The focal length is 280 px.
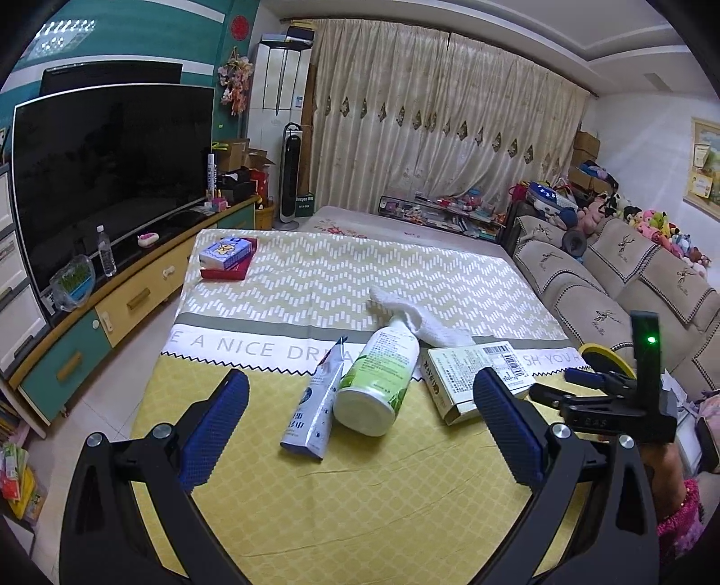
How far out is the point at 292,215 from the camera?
8.202 feet

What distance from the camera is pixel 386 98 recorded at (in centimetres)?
231.1

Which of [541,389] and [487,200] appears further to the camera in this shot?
[487,200]

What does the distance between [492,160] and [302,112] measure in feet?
6.685

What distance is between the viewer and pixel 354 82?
2.228 meters

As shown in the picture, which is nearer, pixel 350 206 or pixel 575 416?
pixel 575 416

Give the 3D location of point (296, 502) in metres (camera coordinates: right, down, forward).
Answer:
(-0.046, 0.156, 0.164)

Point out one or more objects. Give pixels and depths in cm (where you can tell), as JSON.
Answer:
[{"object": "red tray", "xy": [222, 275], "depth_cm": 38.1}, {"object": "green label", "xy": [378, 383], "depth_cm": 20.7}, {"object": "flattened white-and-blue tube", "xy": [317, 407], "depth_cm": 21.8}, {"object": "crumpled white tissue", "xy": [419, 320], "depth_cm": 29.8}, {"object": "large black television", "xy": [108, 176]}, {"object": "barcode", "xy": [514, 364], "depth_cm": 27.4}]

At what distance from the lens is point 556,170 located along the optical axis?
228.0cm

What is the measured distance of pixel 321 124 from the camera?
253.1cm

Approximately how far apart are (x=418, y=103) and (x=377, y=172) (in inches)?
35.86

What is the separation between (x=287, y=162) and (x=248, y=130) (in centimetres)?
51.0

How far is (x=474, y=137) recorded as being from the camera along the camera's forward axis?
238.2 centimetres

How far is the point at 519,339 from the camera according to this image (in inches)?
14.81

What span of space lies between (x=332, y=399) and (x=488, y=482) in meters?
0.166

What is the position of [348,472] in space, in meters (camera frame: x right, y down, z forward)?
(-0.007, 0.143, 0.193)

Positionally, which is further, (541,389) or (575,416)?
(541,389)

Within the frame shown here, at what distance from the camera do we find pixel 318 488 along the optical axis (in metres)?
0.178
